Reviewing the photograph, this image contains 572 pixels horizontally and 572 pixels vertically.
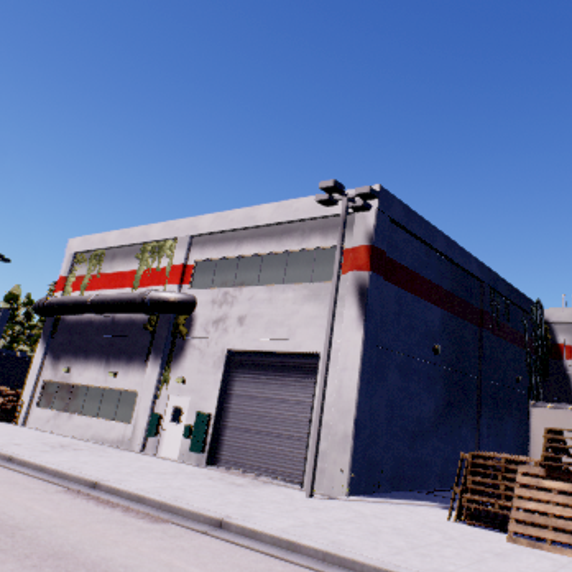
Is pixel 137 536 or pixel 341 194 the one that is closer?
pixel 137 536

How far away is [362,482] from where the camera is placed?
1823 centimetres

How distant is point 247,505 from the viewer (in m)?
14.4

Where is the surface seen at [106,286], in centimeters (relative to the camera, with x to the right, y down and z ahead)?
(-978, -13, 3127)

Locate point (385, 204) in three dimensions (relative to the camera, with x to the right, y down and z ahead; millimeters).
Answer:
(3964, -3197, 20016)

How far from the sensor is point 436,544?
11842mm

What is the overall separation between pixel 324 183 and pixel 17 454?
13557 mm

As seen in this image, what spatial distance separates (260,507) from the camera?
47.1ft

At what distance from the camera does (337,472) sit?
18.0 m

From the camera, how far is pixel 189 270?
87.3 feet

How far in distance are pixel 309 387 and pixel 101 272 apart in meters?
17.1

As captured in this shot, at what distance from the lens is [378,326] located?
19.4 m

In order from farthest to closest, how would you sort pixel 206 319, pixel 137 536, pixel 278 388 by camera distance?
pixel 206 319 > pixel 278 388 > pixel 137 536

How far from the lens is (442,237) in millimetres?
23757

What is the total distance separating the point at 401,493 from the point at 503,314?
1478 centimetres

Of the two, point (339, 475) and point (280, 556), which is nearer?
point (280, 556)

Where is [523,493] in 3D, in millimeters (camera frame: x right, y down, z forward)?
(6044, 5199, 13237)

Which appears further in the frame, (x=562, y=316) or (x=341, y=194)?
(x=562, y=316)

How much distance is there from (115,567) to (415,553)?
5.54 meters

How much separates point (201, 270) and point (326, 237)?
761 cm

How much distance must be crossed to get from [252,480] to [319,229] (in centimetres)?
955

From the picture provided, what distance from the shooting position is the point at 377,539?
38.8 ft

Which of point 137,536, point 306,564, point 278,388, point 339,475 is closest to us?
point 306,564
